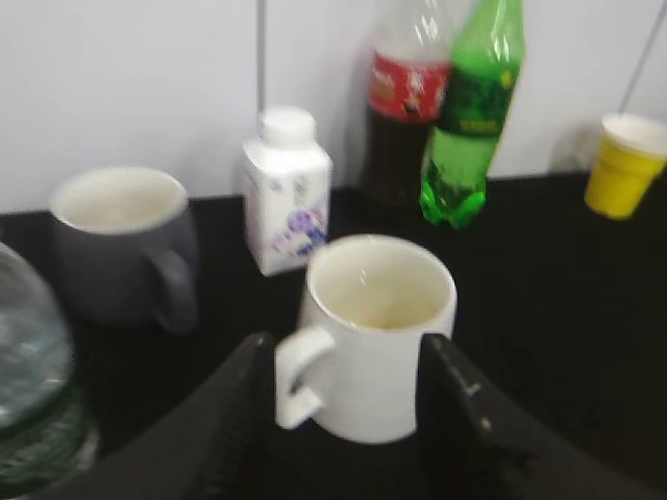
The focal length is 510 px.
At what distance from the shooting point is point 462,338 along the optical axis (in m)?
0.36

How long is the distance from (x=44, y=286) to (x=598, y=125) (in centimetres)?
56.2

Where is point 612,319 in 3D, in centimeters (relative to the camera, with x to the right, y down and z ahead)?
(21.2, 6.6, 39.4)

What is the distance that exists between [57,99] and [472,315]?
36.3 centimetres

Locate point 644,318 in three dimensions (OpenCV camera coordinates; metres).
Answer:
(0.239, 0.066, 0.398)

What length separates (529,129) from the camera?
0.55 metres

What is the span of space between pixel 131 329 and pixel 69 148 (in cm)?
18.2

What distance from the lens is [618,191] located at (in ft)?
1.67

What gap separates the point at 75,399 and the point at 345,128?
334 mm

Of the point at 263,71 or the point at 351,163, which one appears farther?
the point at 351,163

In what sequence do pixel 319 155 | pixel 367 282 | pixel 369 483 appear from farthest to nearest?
pixel 319 155 > pixel 367 282 > pixel 369 483

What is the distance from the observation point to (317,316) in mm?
263

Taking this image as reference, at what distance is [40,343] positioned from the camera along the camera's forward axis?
8.02 inches

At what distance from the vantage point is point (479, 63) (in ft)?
1.31

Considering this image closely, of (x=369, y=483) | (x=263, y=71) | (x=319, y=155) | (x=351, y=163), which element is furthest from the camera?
(x=351, y=163)

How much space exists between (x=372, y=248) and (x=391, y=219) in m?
0.16

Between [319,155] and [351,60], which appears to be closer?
[319,155]

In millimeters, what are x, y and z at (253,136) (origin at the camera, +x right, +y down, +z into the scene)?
(-73, -88, 470)

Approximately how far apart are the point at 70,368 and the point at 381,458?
164 millimetres

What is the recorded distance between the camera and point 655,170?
48.9cm

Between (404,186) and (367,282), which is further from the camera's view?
(404,186)

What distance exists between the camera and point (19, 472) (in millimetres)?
213

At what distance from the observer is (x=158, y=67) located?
0.41 meters
